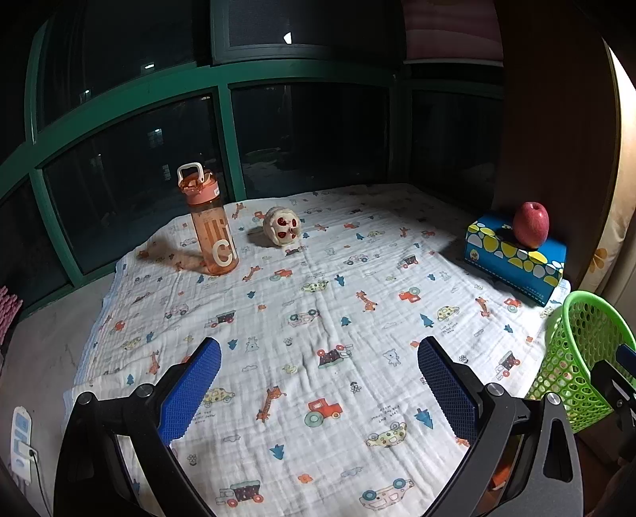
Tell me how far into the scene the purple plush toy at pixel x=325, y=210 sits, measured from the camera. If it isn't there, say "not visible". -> not visible
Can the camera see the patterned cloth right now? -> yes
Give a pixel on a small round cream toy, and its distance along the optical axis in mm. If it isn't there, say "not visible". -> x=281, y=226, 525 mm
